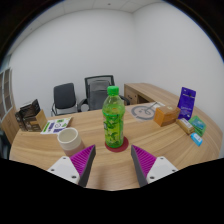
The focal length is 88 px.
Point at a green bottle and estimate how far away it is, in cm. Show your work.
Position in the image: (114, 118)
Edges: (103, 116), (123, 116)
Size in pixels = 123 - 103 = 20 px
Real size: about 5.2 cm
Depth = focal length * real size / size in pixels = 88 * 5.2 / 20 = 22.9 cm
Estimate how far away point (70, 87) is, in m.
1.193
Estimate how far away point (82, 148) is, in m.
0.254
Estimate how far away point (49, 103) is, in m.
1.423
